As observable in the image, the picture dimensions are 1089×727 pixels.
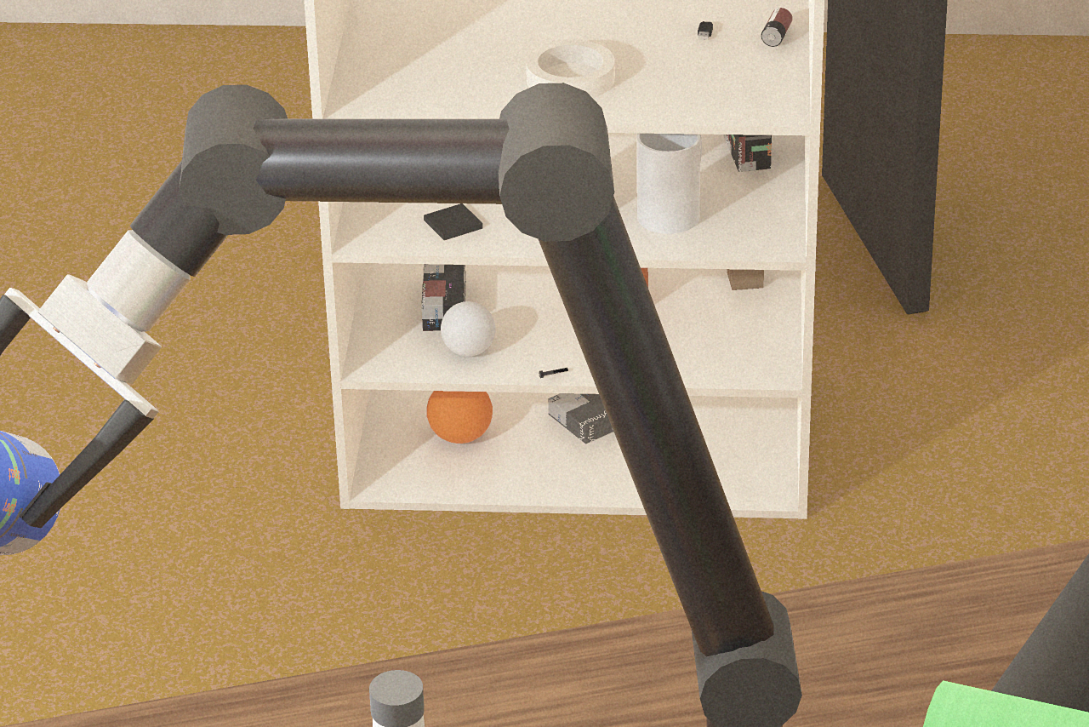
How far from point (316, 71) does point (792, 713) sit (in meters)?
1.734

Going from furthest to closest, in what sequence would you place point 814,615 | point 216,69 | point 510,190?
point 216,69 > point 814,615 > point 510,190

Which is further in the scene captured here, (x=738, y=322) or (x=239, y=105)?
(x=738, y=322)

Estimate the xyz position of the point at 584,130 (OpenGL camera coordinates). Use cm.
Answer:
(2.2, 12.9, -175.2)

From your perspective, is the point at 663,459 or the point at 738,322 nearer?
the point at 663,459

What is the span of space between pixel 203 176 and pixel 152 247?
0.053 meters

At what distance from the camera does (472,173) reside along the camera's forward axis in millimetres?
1775

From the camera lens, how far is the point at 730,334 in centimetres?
387.6

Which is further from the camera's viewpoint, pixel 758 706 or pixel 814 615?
pixel 814 615

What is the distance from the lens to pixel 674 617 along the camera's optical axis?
89.54 inches

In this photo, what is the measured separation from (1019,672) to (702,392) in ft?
7.516

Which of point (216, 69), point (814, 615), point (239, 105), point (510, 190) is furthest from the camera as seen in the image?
point (216, 69)

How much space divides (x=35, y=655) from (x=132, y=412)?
74.97 inches

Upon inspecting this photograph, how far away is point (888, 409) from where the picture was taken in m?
4.070

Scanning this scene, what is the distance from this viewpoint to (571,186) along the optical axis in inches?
68.74

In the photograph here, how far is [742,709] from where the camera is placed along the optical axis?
196.9 cm

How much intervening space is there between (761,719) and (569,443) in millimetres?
2038

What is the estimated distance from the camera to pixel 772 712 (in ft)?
6.467

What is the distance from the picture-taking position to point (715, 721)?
1.974 m

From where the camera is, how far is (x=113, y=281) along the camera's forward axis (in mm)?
1859

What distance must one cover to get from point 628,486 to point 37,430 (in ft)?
2.541

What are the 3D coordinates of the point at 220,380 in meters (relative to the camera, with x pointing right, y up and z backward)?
(-0.426, -0.023, -4.154)

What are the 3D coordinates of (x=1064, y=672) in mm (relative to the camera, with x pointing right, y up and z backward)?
(247, -146, -1497)
